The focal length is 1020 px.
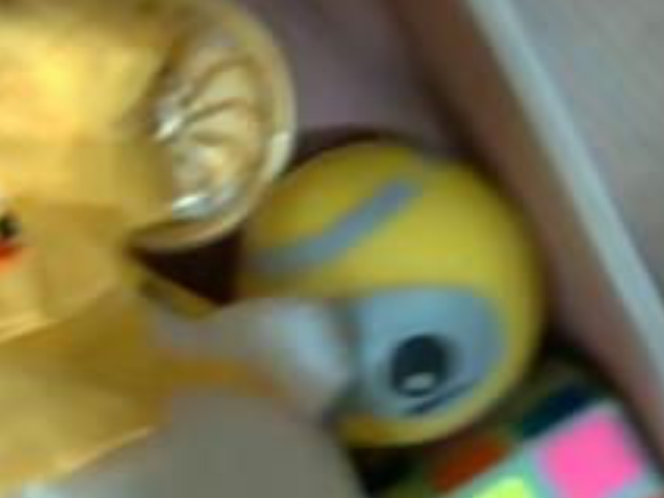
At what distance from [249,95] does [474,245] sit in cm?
4.8

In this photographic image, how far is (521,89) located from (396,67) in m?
0.084

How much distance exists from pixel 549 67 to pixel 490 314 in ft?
0.247

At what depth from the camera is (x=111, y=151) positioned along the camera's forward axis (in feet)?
0.526

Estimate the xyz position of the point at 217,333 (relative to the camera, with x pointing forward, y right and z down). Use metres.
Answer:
(0.163, -0.018, 0.014)

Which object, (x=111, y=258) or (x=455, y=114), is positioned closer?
(x=111, y=258)

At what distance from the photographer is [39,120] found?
0.154 m

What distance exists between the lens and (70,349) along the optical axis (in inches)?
5.73

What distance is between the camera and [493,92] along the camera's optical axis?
0.516 feet

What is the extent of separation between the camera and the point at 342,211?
0.575 ft

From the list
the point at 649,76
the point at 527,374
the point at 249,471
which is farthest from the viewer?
the point at 649,76

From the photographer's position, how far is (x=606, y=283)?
0.491ft

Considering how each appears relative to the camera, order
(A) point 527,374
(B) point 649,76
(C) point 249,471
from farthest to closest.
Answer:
(B) point 649,76 → (A) point 527,374 → (C) point 249,471

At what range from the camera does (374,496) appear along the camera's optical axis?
0.187 m

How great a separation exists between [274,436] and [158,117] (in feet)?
0.186

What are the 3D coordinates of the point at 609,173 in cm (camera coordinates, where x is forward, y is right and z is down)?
(22.9, 6.3, -1.7)

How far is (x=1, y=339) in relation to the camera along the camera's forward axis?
5.62 inches

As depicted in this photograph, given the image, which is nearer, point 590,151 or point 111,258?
point 111,258

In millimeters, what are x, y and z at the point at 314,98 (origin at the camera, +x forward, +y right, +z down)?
(222, -3, -32)

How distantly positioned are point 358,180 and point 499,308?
0.108 feet

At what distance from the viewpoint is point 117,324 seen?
0.499 ft

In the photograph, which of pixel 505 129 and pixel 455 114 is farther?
pixel 455 114

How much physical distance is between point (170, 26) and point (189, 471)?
75mm
